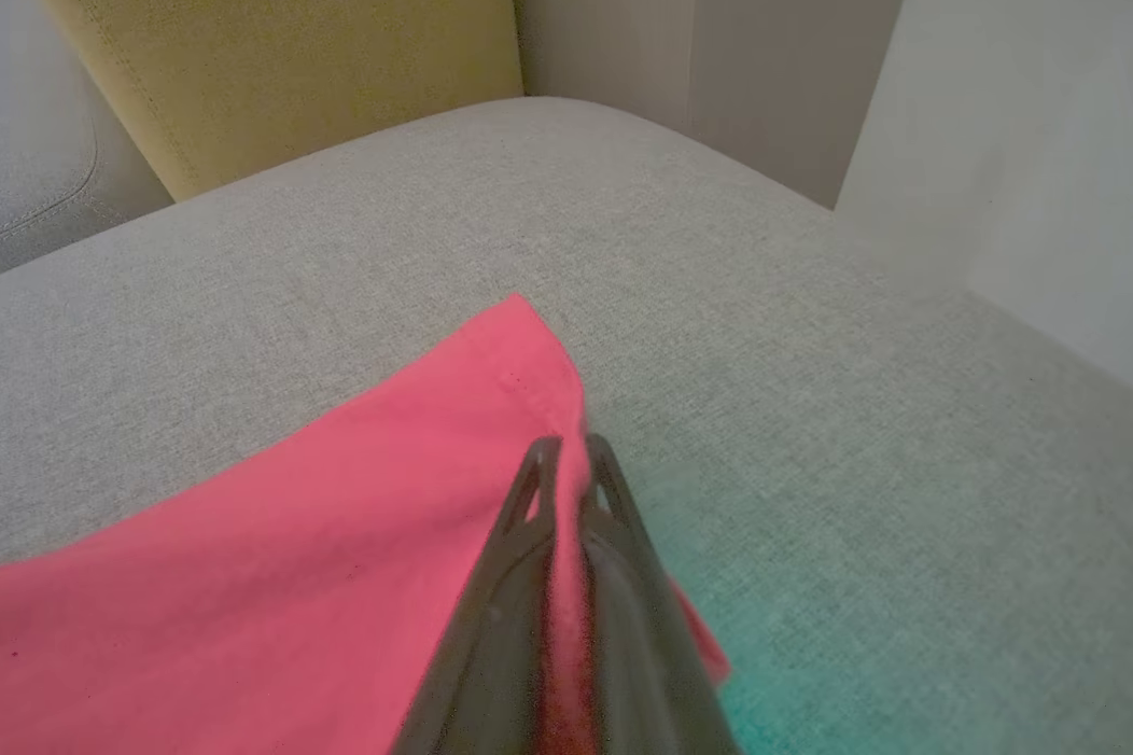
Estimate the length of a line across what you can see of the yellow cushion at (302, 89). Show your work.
True span ~ 30.3 cm
Edges: (101, 89), (520, 89)
Span in pixels = 520 - 101 = 419 px
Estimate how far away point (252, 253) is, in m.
0.23
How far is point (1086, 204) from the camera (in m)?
0.39
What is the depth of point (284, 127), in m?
0.38
